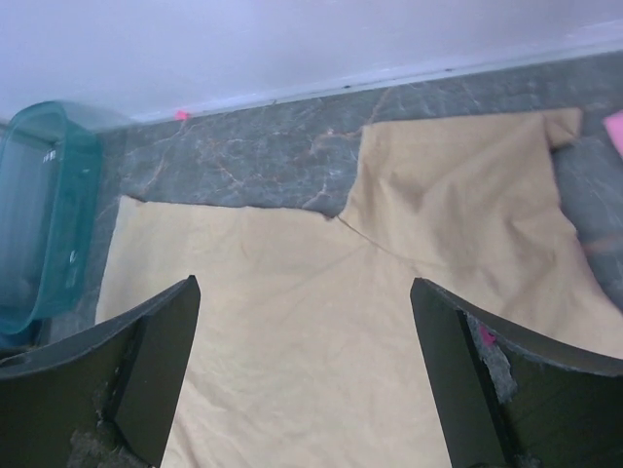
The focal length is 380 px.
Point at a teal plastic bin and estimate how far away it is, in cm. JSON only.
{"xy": [51, 158], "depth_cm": 73.1}
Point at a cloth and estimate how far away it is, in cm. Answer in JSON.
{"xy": [306, 374], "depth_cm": 38.4}
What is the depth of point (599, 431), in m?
0.056
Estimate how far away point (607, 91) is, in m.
0.290
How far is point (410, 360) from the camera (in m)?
0.333
